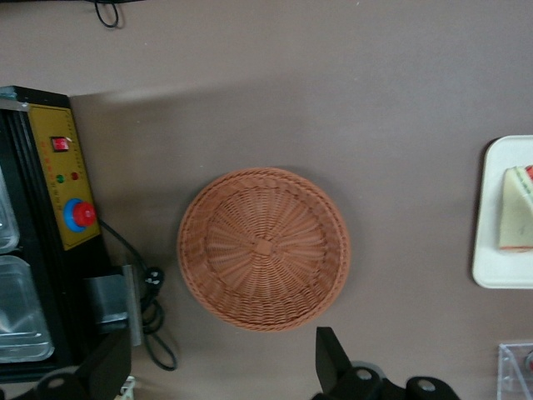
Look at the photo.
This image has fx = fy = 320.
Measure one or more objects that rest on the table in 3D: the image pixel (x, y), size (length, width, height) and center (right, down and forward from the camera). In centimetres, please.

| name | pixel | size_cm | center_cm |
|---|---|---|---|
| round wicker basket | [261, 249] | [28.0, 27.8, 5.5] | [-0.6, 8.6, 56.4] |

